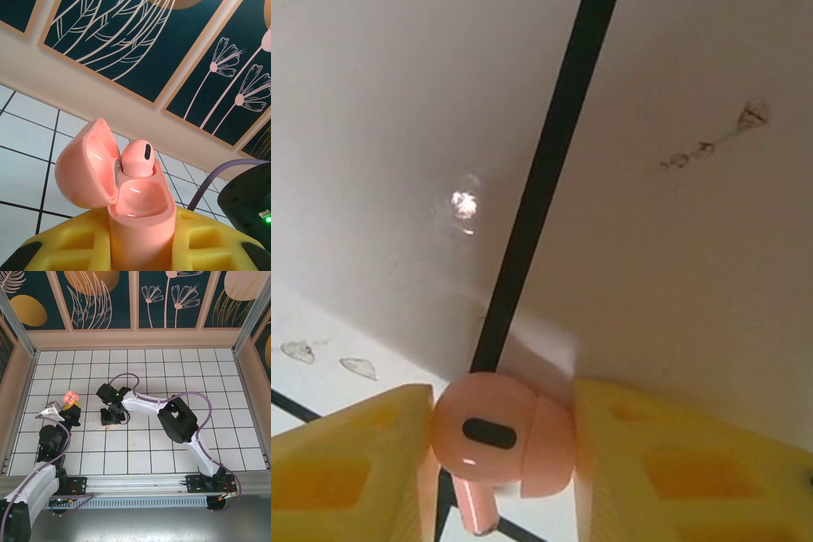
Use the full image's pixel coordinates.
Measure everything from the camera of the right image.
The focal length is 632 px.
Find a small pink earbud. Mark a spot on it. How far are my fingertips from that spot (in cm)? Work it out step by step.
Where the fingertips would meet: at (502, 416), depth: about 9.3 cm
Small pink earbud: at (499, 432), depth: about 8.9 cm
Forward = object depth - fingertip depth = 8.9 - 9.3 = -0.4 cm
Right of the fingertips: about -0.1 cm
Down from the fingertips: about 0.1 cm
Total distance = sqrt(forward^2 + right^2 + down^2) = sqrt((-0.4)^2 + (-0.1)^2 + 0.1^2) = 0.4 cm
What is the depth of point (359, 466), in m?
0.070
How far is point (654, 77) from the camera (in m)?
0.071
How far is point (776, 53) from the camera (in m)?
0.065
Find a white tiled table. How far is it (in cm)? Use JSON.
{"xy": [298, 34], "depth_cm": 8.7}
